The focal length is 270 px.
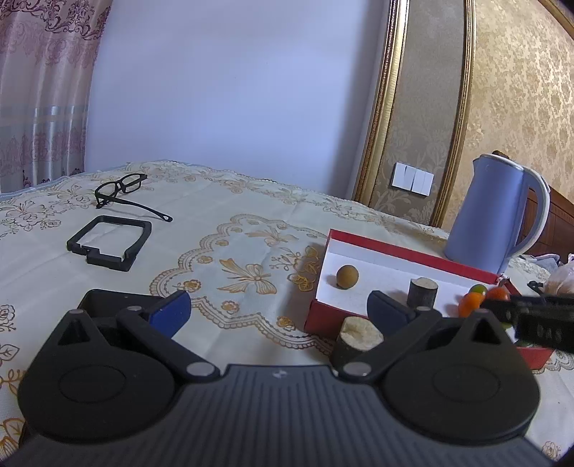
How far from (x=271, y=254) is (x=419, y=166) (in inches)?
31.82

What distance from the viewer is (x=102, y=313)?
164 mm

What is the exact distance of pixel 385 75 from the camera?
2.530 feet

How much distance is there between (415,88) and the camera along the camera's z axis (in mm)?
793

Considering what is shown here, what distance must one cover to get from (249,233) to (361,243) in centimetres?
15.9

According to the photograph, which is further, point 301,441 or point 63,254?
point 63,254

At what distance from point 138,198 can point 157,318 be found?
1.312ft

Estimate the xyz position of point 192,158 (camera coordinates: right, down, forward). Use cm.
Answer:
(-33.9, -27.1, 99.2)

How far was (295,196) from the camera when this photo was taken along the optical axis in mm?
640

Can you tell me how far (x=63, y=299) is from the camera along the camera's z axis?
0.169 metres

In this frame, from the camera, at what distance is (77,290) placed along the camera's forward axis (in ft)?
0.610

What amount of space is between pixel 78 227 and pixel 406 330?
37.5 cm

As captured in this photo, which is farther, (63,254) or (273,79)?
(273,79)

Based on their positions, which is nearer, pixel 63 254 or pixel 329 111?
pixel 63 254

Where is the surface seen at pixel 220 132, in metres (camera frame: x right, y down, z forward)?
(-0.225, -0.362, 0.959)

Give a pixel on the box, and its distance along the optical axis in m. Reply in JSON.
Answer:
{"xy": [395, 252], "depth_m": 0.356}

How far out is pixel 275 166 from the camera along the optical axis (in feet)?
3.264

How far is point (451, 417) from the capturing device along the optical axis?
0.119 feet
